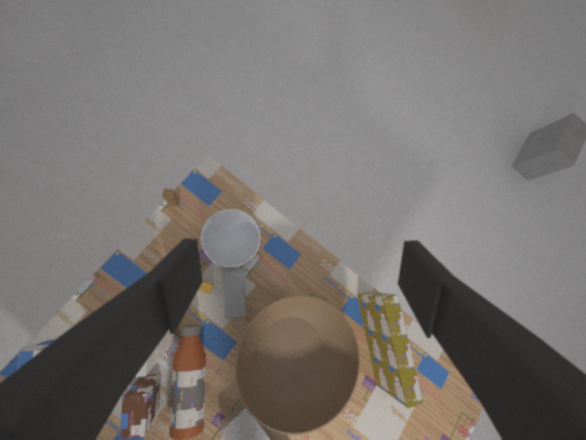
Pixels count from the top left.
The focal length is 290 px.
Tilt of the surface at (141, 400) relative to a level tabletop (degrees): 1 degree
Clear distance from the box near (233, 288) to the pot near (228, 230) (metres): 0.007 metres
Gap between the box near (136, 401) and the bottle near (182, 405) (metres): 0.021 metres
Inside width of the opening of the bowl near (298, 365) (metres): 0.200 metres
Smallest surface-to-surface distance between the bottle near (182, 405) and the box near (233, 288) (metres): 0.042 metres
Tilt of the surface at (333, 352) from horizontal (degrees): 45 degrees
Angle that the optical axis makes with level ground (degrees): 73 degrees
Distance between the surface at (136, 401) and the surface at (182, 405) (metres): 0.071 metres
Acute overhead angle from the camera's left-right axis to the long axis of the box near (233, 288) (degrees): 86 degrees
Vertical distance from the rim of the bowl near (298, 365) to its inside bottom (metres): 0.069 metres
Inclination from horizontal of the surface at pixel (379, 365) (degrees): 90 degrees
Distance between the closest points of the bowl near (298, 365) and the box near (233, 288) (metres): 0.014 metres
